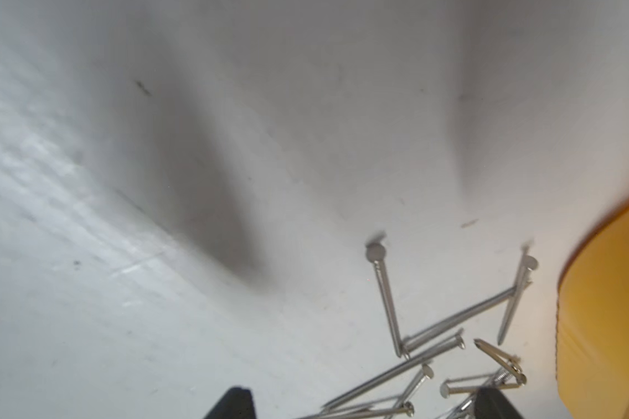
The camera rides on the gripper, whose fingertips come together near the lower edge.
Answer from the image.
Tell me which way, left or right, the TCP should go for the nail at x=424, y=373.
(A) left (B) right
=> B
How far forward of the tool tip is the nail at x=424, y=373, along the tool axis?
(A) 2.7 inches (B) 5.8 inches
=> A
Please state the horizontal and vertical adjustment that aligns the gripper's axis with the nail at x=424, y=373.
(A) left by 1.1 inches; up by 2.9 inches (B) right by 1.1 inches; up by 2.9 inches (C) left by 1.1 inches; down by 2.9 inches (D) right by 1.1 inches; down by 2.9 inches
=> D
